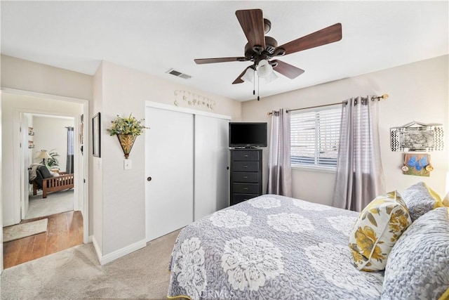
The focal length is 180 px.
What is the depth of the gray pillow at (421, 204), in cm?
116.5
